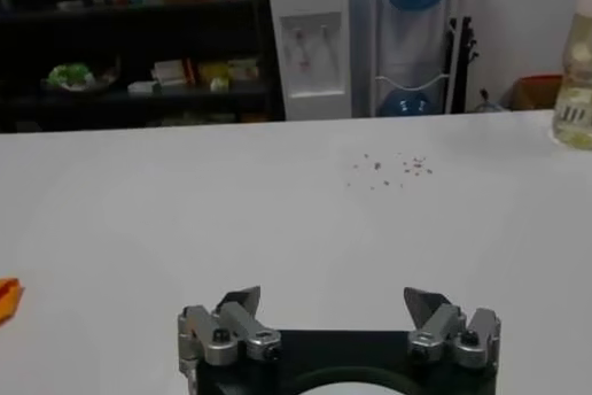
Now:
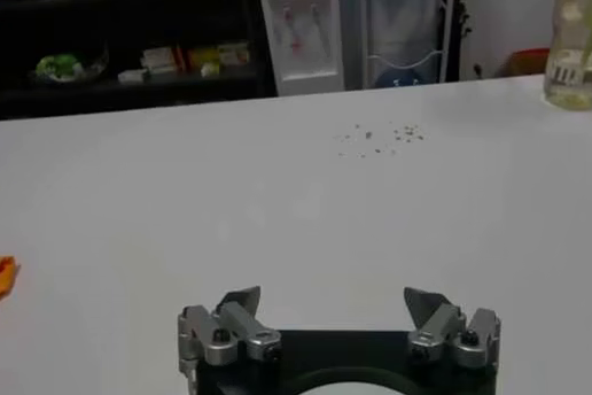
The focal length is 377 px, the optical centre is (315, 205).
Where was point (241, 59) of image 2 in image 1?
[250, 74]
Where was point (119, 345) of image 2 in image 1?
[121, 378]
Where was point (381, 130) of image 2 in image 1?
[390, 163]
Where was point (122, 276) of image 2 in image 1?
[126, 303]
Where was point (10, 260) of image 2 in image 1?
[15, 282]
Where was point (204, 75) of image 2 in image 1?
[213, 89]
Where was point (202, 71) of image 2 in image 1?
[211, 85]
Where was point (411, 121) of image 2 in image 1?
[419, 152]
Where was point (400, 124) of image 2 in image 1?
[409, 156]
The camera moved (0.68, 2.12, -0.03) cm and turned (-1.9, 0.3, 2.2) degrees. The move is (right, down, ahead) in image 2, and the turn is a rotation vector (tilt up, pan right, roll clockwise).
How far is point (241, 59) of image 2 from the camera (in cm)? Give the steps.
Same point in image 1: (250, 74)
Lens distortion: small
With the camera's turn undone = (250, 74) rotated by (1.9, -0.3, -2.2) degrees = (242, 62)
Disparity in y = 62 - 59 = 3 px, too small to triangulate
Depth by eye ≈ 182.4 cm
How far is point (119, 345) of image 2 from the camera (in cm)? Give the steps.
Same point in image 1: (121, 378)
Lens distortion: small
With the camera's turn undone = (121, 378) rotated by (1.9, -0.3, -2.2) degrees = (128, 371)
Disparity in y = 371 - 345 = 26 px
Pixels from centre = 371 - 205 = 166 px
Depth = (focal length × move down - pixels from centre × move ahead) / disparity = (377 × 2.12 - 166 × (-0.03)) / 26 = (799.24 - (-4.98)) / 26 = 804.22 / 26 = 30.9 cm
